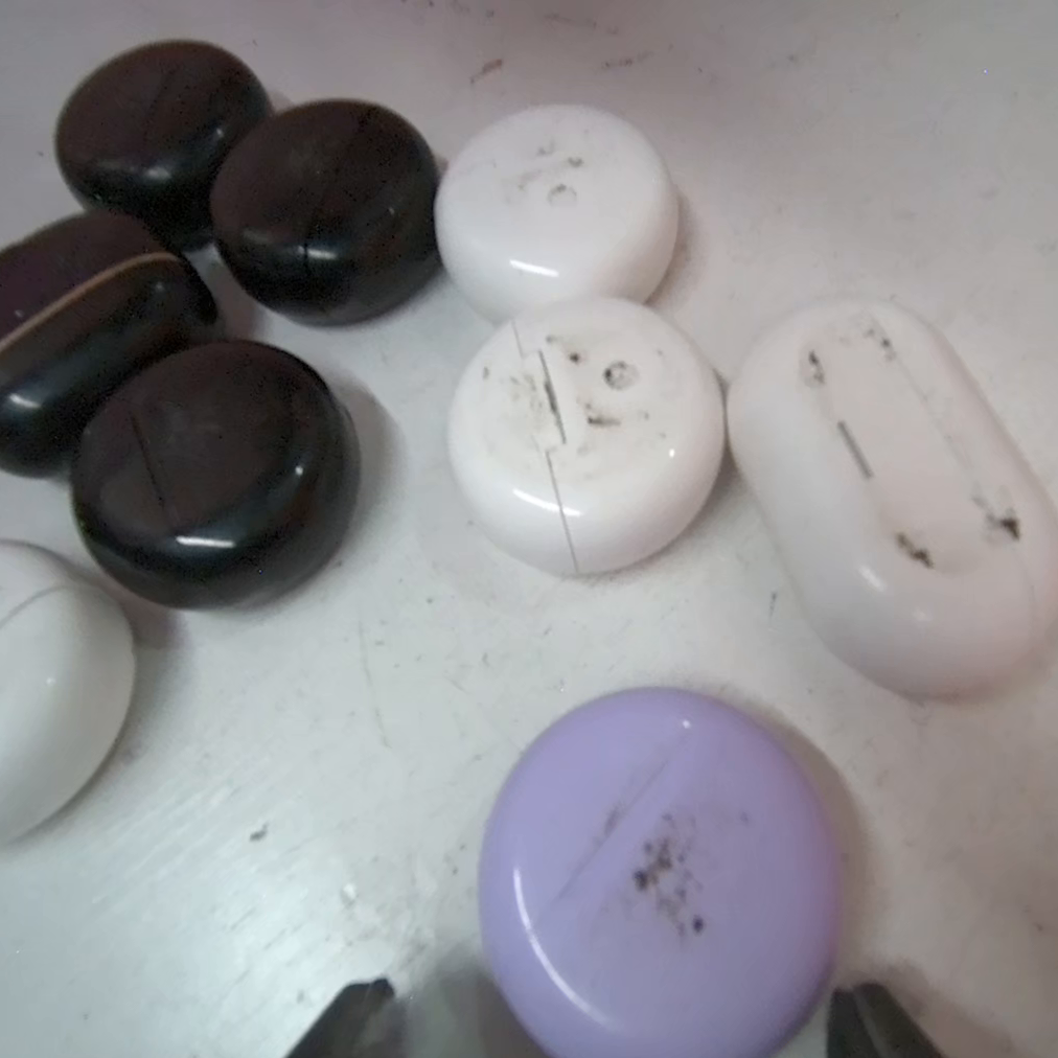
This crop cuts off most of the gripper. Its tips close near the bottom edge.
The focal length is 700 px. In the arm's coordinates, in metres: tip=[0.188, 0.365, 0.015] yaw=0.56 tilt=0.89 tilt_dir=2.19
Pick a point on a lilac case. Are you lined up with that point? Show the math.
Lilac case: pixel (662, 891)
Where the gripper would land, going straight down: (629, 1027)
Error right in the image ~ 0.005 m
Error up in the image ~ 0.015 m
Image right, in the arm's axes = (cos(yaw), sin(yaw)) = (cos(0.56), sin(0.56)) = (0.847, 0.531)
Image up, in the arm's axes = (-sin(yaw), cos(yaw)) = (-0.531, 0.847)
Move = error right * image right + error up * image up = 0.005 * (0.847, 0.531) + 0.015 * (-0.531, 0.847) = (-0.004, 0.015) m
Target = tip + move = (0.188, 0.365) + (-0.004, 0.015) = (0.184, 0.380) m
Distance to move = sqrt((-0.004)**2 + 0.015**2) = 0.016 m
Lined up (within 0.02 m)? 0.016 < 0.02, so yes
